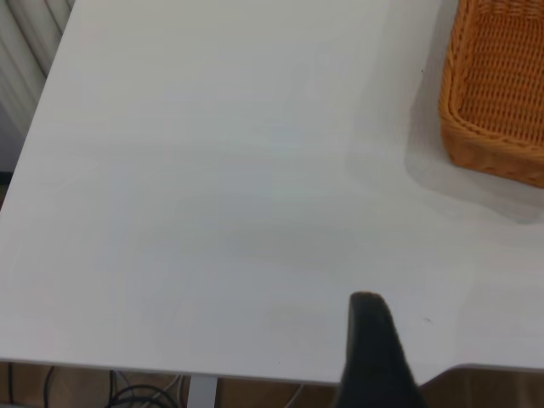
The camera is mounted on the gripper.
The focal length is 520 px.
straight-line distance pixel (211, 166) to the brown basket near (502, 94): 32.4cm
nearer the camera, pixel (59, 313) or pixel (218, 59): pixel (59, 313)
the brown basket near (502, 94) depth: 56.8cm
